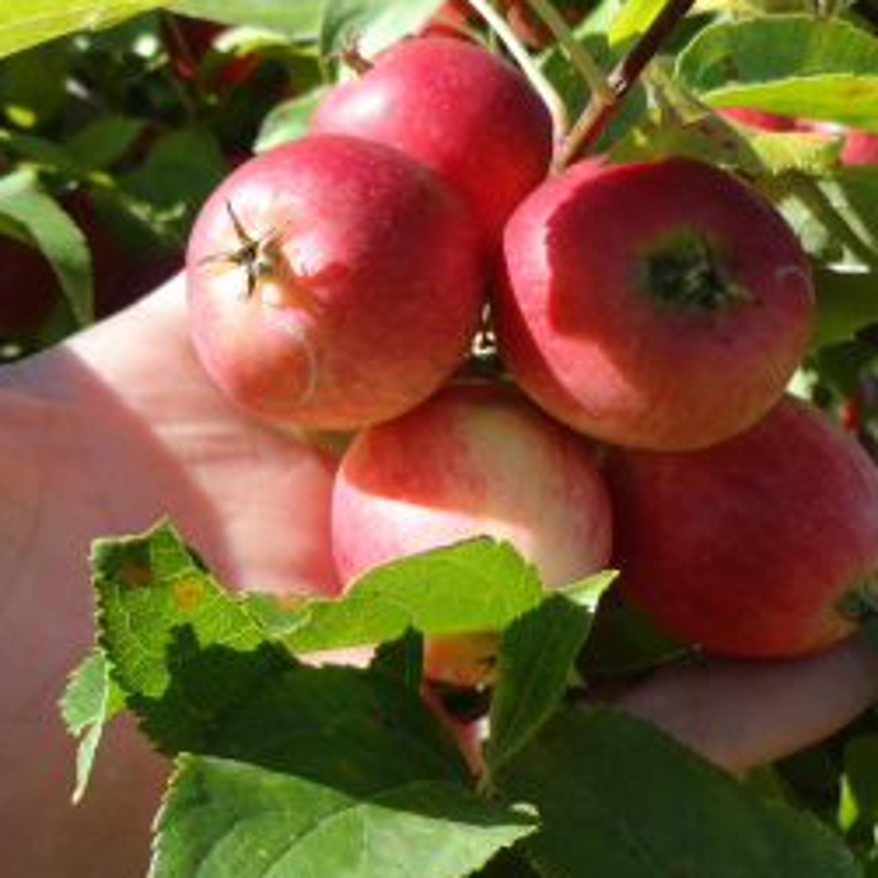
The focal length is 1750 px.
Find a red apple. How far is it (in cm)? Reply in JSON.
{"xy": [652, 302], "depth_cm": 21.7}
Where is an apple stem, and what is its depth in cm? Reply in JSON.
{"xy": [522, 61], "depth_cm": 25.2}
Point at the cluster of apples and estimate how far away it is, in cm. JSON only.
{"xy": [578, 351], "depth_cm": 22.2}
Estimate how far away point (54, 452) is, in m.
0.295
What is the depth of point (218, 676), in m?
0.200
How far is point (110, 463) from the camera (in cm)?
29.8
